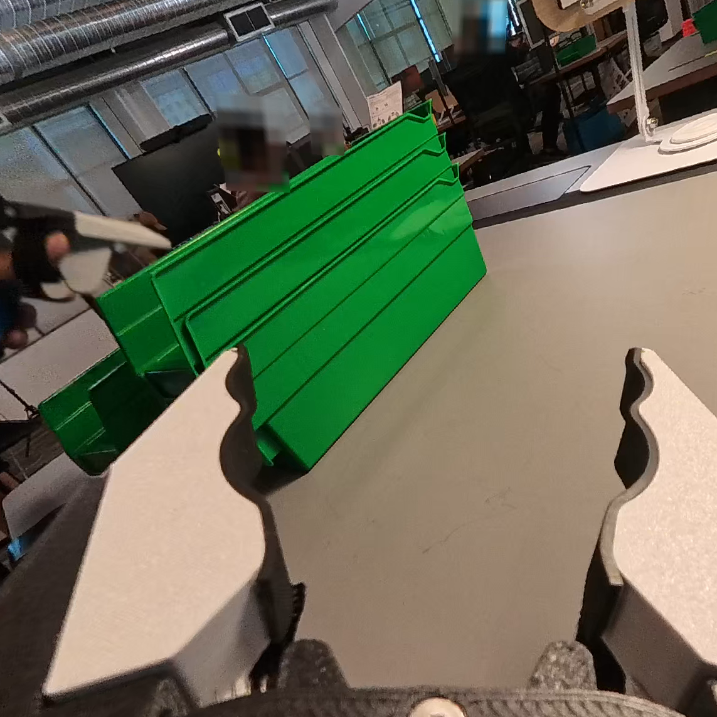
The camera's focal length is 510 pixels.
**How far does point (497,439) lie from the point of view of this shot?
1) 0.267 metres 2) 0.135 metres**
1)

**Can you tell how far point (546,33) is from the camera?
1) 1.484 metres 2) 3.506 metres 3) 0.965 metres 4) 2.281 metres**
2)

**Let me know the depth of point (270,209).
1) 0.194 metres 2) 0.328 metres**
2)

**Farther one, point (332,551) or point (201,689)?
1) point (201,689) 2) point (332,551)**
2)

**Estimate how far from the lens point (565,612) is.
1) 0.117 metres 2) 0.166 metres 3) 0.234 metres 4) 0.083 metres**
2)

**How much distance separates the camera from point (458,538)?
1) 0.224 metres 2) 0.062 metres 3) 0.118 metres 4) 0.032 metres**
1)

**Compute the norm of the vector from point (546,33) to point (565,612).
1) 1.966 metres 2) 4.285 metres**
2)

